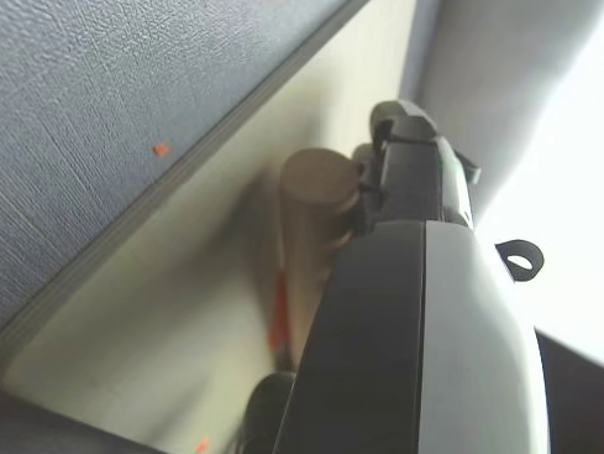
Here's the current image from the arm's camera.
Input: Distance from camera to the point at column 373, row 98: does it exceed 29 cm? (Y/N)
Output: N
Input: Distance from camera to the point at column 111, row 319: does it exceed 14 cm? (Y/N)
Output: N
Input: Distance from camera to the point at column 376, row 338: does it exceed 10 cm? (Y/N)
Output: N
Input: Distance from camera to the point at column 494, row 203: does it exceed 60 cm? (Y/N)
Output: N
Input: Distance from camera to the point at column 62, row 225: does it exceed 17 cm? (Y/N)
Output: N
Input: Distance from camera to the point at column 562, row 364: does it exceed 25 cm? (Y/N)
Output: Y
